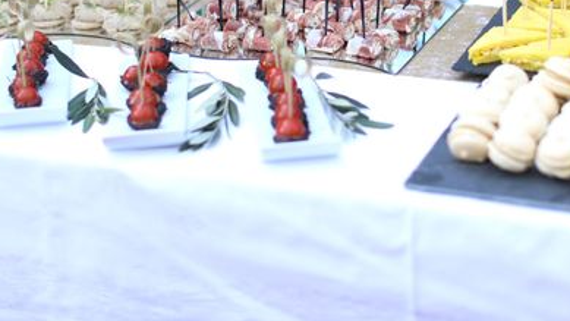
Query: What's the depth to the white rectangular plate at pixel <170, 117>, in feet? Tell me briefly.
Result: I'd say 6.2 ft.
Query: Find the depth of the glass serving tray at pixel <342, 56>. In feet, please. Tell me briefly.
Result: I'd say 6.6 ft.
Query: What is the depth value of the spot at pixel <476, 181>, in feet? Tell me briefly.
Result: Around 5.8 ft.
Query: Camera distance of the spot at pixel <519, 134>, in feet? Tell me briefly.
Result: The spot at pixel <519, 134> sits about 5.8 ft away.
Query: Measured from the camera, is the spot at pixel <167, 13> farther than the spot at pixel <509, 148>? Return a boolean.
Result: true
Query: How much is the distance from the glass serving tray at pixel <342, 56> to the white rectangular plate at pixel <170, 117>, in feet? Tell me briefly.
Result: 0.7 ft or so.
